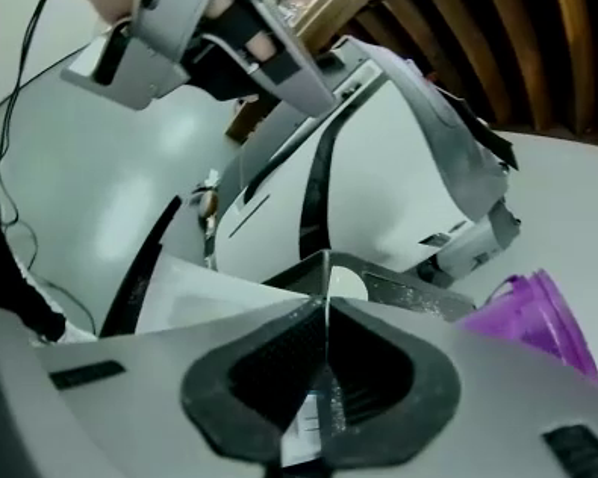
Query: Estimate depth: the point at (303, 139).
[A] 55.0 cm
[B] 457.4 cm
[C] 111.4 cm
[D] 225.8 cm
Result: A
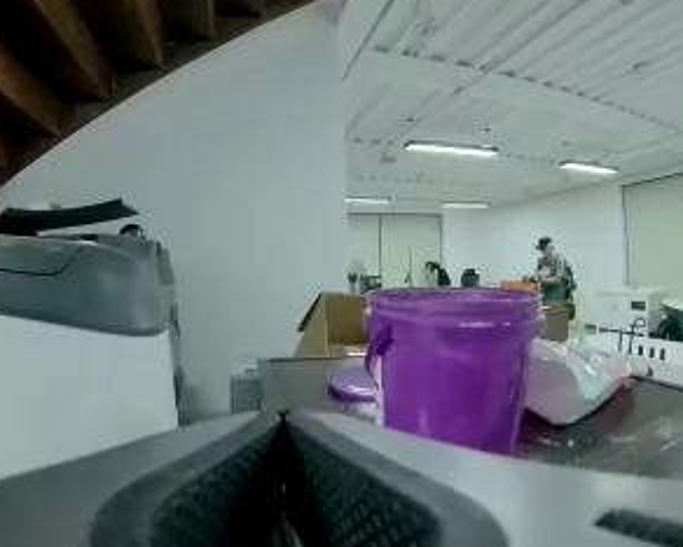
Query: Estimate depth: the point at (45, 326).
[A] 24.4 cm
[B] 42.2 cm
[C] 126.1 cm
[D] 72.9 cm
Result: A
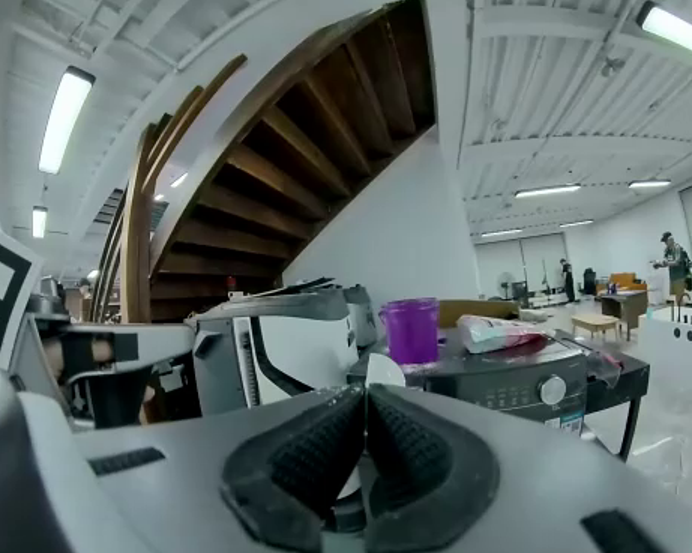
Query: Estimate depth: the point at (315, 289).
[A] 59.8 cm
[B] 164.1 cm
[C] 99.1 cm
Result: C
